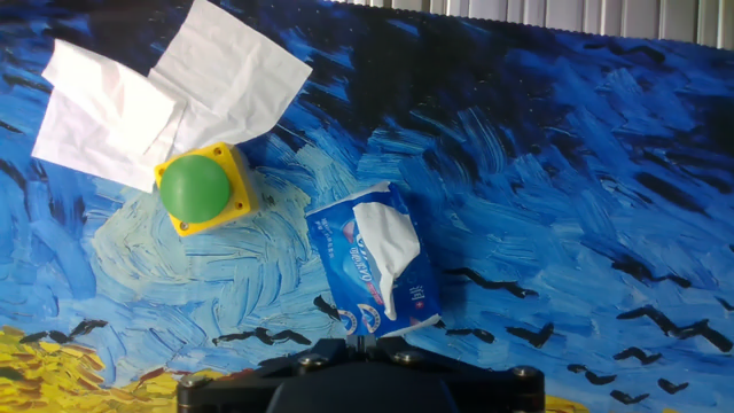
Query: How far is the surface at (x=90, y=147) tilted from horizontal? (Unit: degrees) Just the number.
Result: 2
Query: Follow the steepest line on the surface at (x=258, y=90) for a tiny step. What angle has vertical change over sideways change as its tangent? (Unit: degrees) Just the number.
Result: 2
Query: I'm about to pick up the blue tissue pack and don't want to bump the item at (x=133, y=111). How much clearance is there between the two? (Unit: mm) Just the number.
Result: 178
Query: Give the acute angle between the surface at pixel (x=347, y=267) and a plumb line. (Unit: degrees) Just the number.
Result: 62
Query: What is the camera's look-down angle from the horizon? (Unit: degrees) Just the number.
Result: 89
